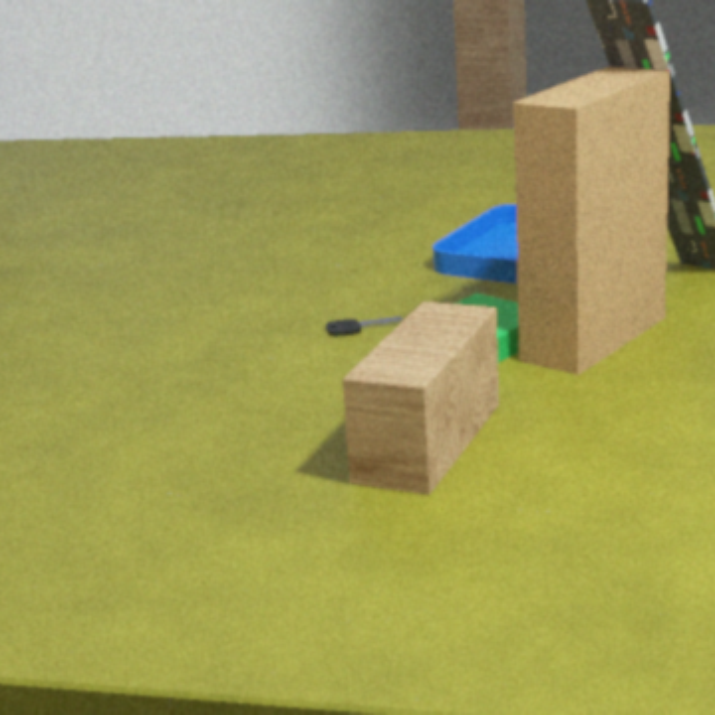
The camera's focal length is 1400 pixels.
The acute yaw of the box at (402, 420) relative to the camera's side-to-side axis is 67°.
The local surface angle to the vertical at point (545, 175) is 0°.
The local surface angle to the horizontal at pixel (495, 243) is 0°.
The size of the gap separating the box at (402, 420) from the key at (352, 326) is 4.6 in.
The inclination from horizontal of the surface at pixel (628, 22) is 58°.
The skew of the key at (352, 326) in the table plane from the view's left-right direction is 11°.
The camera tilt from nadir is 68°.
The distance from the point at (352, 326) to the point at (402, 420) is 9.3 in.
